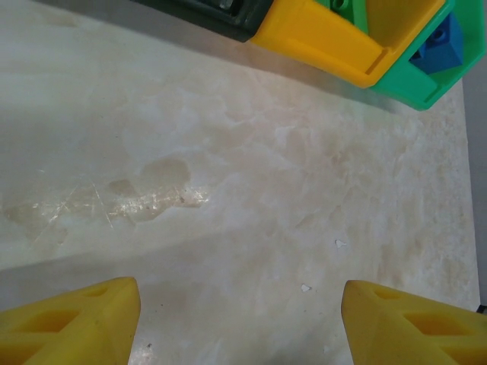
Measured sideways from the fingers, the position of the blue brick located at (440, 53) is 0.166 metres right.
Looking down the gripper's axis, the fingertips are behind the blue brick located at (440, 53) by 0.202 metres.
